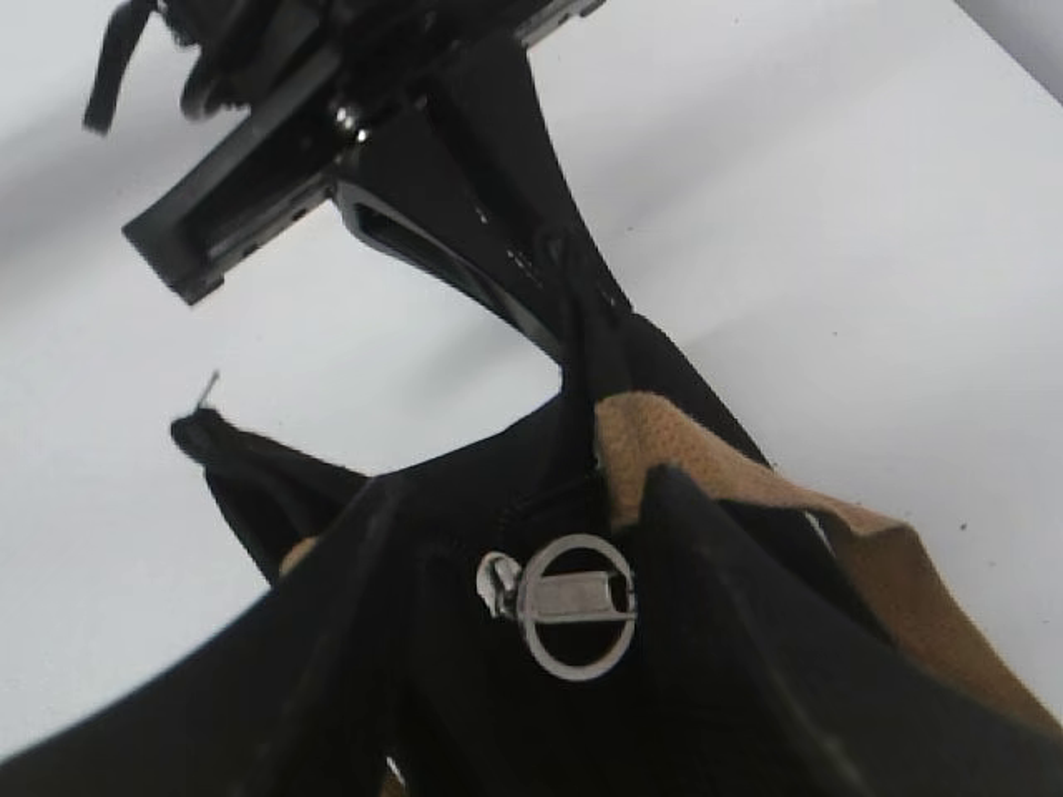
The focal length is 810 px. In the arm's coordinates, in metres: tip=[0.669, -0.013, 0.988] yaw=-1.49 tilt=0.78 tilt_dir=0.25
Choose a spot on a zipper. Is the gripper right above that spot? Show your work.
Zipper: pixel (565, 600)
Going straight down, the gripper lands at: (549, 557)
Error right in the picture ≈ 0.002 m
Error up in the picture ≈ -0.007 m
Picture right, in the arm's axes = (cos(yaw), sin(yaw)) = (cos(-1.49), sin(-1.49)) = (0.081, -0.997)
Picture up, in the arm's axes = (-sin(yaw), cos(yaw)) = (0.997, 0.081)
Move = error right × picture right + error up × picture up = 0.002 × (0.081, -0.997) + (-0.007) × (0.997, 0.081) = (-0.007, -0.003) m
Goal = tip + move = (0.669, -0.013) + (-0.007, -0.003) = (0.662, -0.016) m
Distance to move = √((-0.007)² + (-0.003)²) = 0.008 m
Lined up (within 0.02 m)? 0.008 < 0.02, so yes
